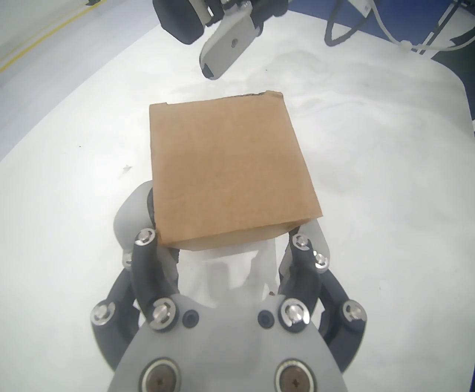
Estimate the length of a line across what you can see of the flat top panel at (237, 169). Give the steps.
Real size ≈ 7.8 cm
Edges: (153, 179), (305, 162)
Size in pixels = √((305 - 153)² + (179 - 162)²) = 153 px
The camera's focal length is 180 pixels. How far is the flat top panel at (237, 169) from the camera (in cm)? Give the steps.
Distance from the camera = focal length × real size / size in pixels = 180 × 7.8 / 153 = 9.2 cm
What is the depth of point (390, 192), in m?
0.192
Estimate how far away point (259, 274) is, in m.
0.162
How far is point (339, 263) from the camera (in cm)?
16.5
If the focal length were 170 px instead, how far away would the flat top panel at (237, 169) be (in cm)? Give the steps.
Distance from the camera = focal length × real size / size in pixels = 170 × 7.8 / 153 = 8.7 cm
